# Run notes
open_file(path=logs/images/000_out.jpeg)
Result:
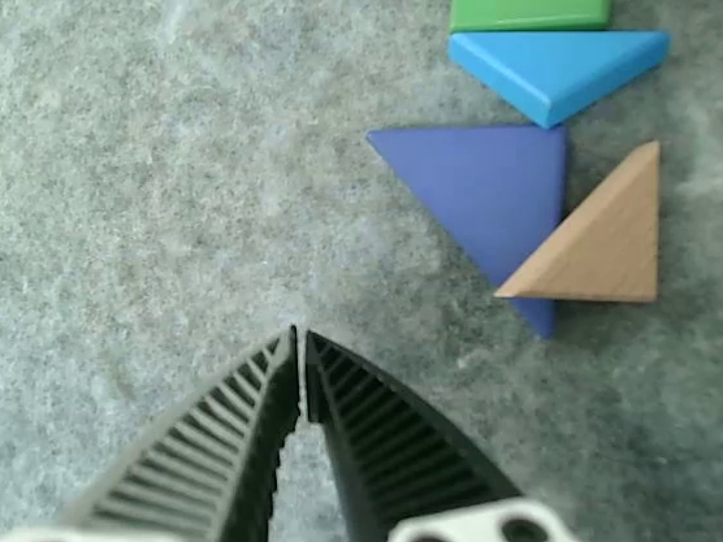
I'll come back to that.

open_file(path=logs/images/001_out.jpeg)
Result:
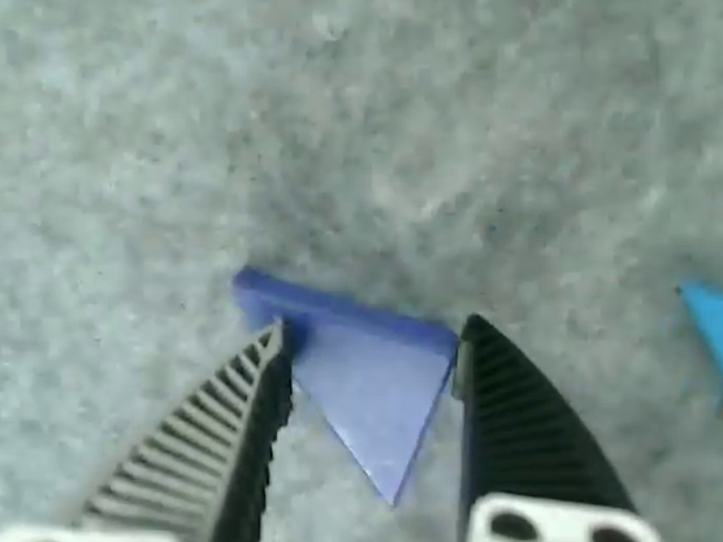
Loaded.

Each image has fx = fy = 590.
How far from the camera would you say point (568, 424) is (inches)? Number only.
3.7
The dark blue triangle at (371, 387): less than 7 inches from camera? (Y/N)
Y.
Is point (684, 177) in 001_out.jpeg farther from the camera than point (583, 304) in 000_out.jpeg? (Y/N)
N.
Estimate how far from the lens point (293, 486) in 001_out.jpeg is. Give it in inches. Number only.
5.3
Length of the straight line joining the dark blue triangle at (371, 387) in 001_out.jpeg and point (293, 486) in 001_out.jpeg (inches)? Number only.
1.5
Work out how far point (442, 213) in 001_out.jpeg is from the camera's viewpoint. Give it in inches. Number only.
4.2
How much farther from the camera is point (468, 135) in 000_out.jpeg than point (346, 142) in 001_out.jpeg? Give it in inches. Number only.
1.2
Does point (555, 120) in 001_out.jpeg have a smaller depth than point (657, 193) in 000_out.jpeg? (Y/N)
Y.
